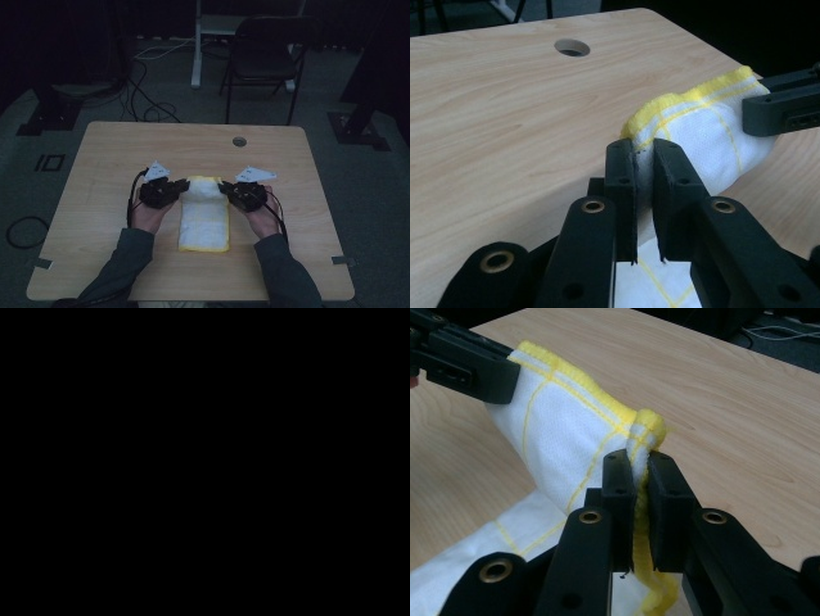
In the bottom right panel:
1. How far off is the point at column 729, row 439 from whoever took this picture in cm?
~27.6 centimeters
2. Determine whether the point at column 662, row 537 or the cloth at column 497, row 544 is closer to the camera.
the point at column 662, row 537
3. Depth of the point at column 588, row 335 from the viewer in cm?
~43.2 centimeters
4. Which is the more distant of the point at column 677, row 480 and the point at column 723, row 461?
the point at column 723, row 461
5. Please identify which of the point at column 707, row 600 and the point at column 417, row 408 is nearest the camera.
the point at column 707, row 600
